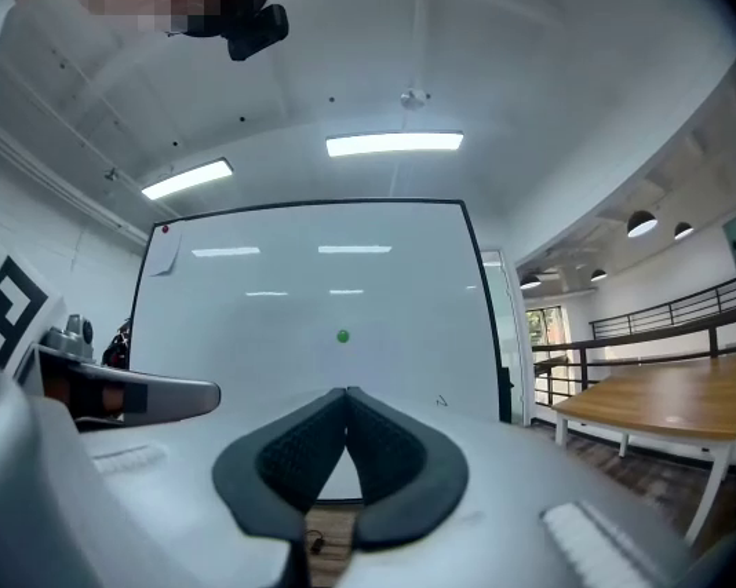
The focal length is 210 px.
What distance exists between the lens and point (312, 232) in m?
0.597

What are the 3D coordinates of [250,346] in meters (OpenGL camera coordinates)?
(-0.306, -0.141, -0.490)

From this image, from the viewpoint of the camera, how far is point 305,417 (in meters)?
0.076

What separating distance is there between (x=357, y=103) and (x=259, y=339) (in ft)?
8.328

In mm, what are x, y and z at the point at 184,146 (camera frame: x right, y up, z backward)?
(-2384, 1943, -1753)

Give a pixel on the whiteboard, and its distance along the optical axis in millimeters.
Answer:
(305, 289), 548 millimeters

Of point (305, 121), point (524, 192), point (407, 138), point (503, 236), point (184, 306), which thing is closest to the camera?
point (184, 306)

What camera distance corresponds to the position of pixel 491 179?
2624mm

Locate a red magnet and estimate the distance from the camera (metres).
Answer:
(164, 229), 0.546 metres

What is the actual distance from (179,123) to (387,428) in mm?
3364

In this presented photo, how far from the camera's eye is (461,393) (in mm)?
519

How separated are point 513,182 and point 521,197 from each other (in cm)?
26.0

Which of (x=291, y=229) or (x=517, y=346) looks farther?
(x=517, y=346)

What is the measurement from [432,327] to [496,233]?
3907mm

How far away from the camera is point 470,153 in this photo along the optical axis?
229.9 cm

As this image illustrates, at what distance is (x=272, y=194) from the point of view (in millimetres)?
2655

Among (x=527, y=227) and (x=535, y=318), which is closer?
(x=527, y=227)

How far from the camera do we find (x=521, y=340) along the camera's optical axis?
2731 millimetres

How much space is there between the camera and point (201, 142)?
1791mm
